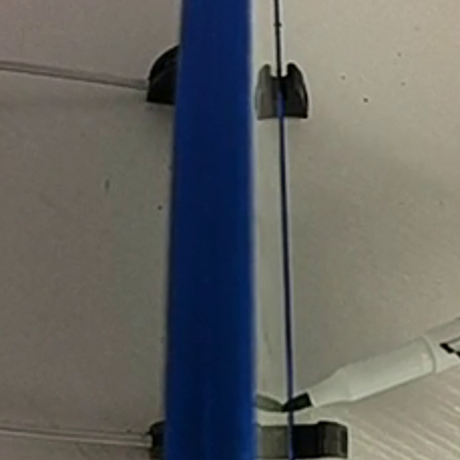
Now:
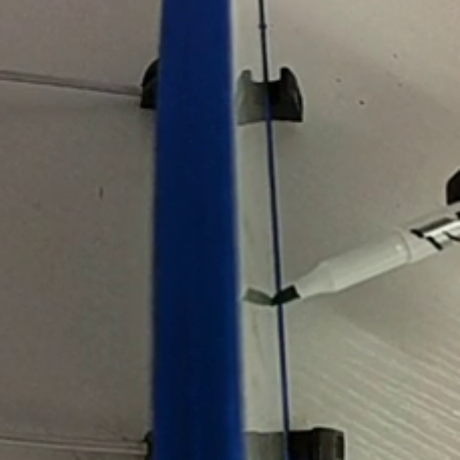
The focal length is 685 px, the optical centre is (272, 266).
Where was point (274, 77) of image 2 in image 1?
[283, 73]
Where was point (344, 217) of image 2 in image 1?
[348, 214]
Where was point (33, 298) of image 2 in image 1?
[38, 290]
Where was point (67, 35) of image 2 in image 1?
[73, 28]
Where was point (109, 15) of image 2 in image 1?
[116, 9]
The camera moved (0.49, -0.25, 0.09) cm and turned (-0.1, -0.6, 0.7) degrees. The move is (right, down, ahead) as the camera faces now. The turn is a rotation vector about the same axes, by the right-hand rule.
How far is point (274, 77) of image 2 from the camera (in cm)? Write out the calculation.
Match in image 1: (283, 73)
Lens distortion: too large to triangulate
Depth by eye: about 32.6 cm
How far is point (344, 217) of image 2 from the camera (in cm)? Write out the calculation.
Match in image 1: (348, 214)
Lens distortion: small
With the camera's turn undone = (348, 214) rotated by (0.1, 0.6, -0.7) degrees = (355, 212)
Shift in x = 355 - 344 = 11 px
Pixels from centre = 355 - 272 = 83 px
Depth = (focal length * move right - pixels from centre * move ahead) / shift = (685 * 0.49 - 83 * 0.09) / 11 = (335.65 - 7.47) / 11 = 328.18 / 11 = 29.8 cm
